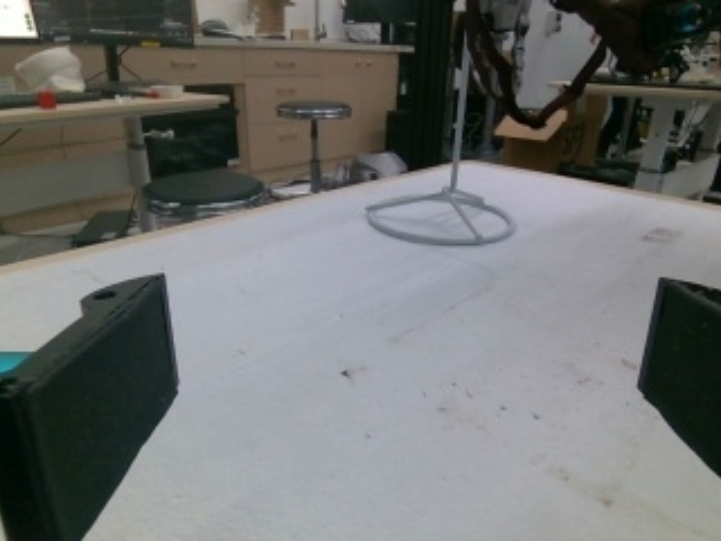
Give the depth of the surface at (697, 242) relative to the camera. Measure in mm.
427 mm.

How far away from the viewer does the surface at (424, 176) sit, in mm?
626 mm.

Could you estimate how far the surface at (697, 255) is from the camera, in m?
0.397 m.

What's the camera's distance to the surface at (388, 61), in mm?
3382 mm.

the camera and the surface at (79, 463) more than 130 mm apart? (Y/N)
N.

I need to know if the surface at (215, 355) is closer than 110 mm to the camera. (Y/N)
N.

